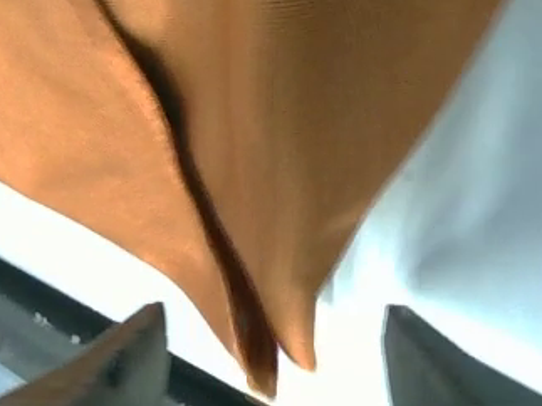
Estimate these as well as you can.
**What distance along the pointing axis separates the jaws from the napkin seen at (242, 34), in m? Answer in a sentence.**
Only counting the approach direction, the napkin seen at (242, 34) is forward of the fingertip plane by 0.021m.

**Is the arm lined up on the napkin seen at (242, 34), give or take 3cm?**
Nope.

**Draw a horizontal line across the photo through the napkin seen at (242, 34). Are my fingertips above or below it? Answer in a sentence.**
The fingertips appear below the napkin seen at (242, 34) in the photo.

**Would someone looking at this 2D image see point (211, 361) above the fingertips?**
Nope.

